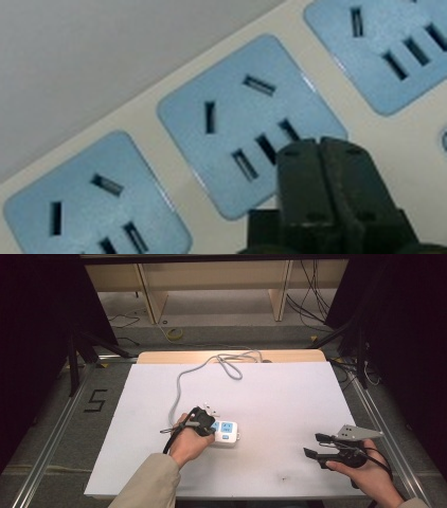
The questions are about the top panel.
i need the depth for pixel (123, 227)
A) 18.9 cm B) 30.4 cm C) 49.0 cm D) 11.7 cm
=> D) 11.7 cm
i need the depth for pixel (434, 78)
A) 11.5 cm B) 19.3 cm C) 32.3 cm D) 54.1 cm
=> A) 11.5 cm
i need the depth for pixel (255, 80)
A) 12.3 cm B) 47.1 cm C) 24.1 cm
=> A) 12.3 cm
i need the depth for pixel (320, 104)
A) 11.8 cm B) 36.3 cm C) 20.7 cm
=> A) 11.8 cm
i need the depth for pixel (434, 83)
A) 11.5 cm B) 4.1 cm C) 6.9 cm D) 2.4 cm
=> A) 11.5 cm
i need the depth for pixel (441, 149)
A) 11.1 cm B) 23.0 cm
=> A) 11.1 cm
